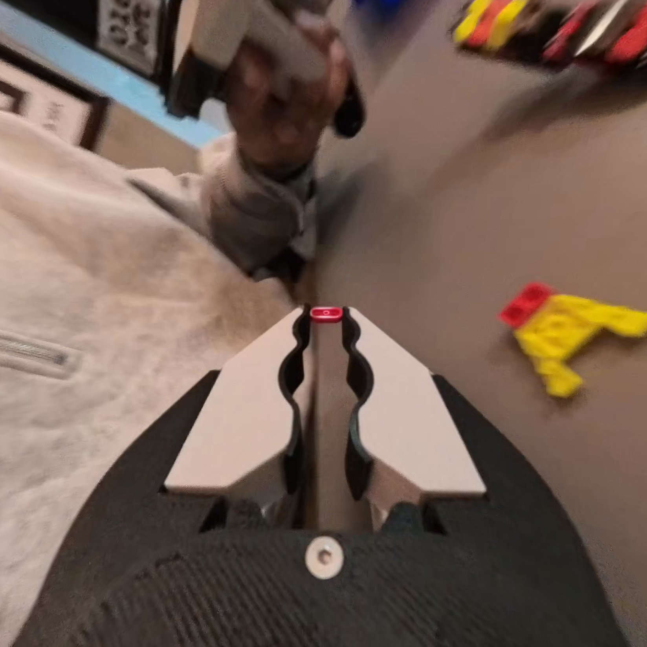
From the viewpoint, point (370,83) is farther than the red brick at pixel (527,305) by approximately 0.19 m.
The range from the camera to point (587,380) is 0.09 m.
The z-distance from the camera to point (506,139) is 0.15 m.
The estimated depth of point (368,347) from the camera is 0.11 m.
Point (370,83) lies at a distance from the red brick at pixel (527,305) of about 0.28 m.
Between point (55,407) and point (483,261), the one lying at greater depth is point (55,407).
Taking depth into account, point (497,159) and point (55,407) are 0.27 m apart.
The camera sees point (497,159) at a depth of 0.15 m.
